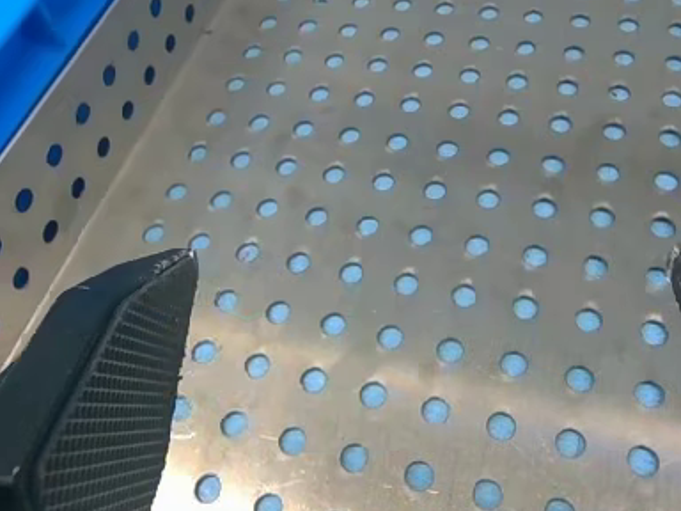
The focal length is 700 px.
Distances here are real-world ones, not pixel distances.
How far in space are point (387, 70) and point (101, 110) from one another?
0.100 m

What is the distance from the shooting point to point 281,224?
0.223m

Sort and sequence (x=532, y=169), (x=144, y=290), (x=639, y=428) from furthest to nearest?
(x=532, y=169)
(x=639, y=428)
(x=144, y=290)

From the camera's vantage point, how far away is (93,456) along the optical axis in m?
0.069

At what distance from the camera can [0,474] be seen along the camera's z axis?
5.9 cm

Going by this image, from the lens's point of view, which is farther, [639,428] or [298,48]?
[298,48]

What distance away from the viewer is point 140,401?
0.082m

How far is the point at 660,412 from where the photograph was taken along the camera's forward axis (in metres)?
0.177

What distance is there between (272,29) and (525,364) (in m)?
0.164

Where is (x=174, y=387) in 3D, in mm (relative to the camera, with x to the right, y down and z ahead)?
(-22, 17, 95)

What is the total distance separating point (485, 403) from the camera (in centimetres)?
18.4

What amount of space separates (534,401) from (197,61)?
0.576 ft

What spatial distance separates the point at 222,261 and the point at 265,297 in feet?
0.064

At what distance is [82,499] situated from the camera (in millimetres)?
68

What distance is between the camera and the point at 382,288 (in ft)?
0.675

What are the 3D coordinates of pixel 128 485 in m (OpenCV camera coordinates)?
(-0.023, 0.025, 0.078)

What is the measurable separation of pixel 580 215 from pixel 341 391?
0.288 ft

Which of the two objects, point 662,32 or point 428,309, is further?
point 662,32

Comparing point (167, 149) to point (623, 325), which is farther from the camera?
point (167, 149)

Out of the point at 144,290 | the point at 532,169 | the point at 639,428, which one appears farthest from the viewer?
the point at 532,169

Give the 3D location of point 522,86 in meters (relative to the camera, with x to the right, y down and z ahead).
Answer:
(0.064, -0.060, 0.242)

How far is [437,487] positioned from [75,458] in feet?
0.413

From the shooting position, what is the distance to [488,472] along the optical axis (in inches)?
6.92
